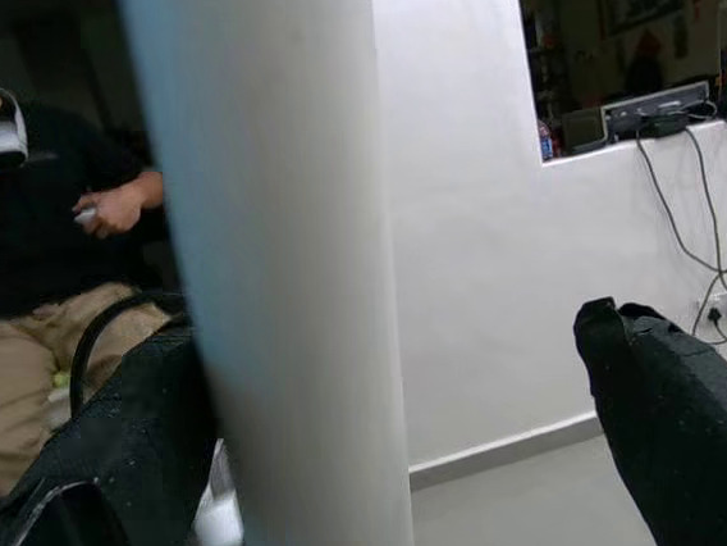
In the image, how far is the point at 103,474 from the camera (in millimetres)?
61

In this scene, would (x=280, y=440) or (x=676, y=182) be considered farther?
(x=676, y=182)

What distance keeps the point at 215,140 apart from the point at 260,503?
0.054 metres

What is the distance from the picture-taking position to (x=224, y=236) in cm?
7.1

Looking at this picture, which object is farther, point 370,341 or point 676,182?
point 676,182

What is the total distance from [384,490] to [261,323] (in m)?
0.038

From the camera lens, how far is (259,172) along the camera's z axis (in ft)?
0.213

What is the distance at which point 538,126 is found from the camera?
1.156 metres

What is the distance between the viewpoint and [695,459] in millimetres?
66

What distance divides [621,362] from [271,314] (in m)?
0.056

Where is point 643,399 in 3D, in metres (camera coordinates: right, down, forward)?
(0.042, 0.019, 0.077)

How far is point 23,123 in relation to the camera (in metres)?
1.143

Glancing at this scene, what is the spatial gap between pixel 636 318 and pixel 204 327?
0.235ft

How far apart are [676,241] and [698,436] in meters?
1.416

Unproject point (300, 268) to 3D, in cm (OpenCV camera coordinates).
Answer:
(-0.8, -0.1, 7.0)

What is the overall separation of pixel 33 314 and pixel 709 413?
52.72 inches

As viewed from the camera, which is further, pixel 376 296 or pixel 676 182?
pixel 676 182

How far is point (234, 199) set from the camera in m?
0.067

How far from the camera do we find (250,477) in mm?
82

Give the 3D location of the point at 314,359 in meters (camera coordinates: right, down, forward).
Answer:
(-0.007, 0.013, 0.077)

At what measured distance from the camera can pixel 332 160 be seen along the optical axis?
6.7 centimetres
